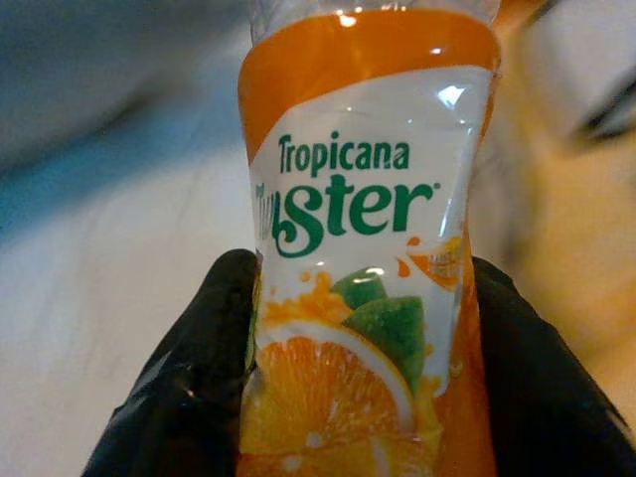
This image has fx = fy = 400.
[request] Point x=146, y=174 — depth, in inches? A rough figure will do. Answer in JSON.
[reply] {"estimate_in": 8}
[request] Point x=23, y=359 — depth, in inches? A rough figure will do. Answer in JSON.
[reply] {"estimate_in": 6}
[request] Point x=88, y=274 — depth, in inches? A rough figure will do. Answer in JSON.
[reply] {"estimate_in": 7}
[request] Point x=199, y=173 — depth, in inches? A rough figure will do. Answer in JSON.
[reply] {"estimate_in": 8}
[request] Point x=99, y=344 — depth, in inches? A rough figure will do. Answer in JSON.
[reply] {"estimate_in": 7}
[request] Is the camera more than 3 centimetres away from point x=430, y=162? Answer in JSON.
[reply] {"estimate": true}
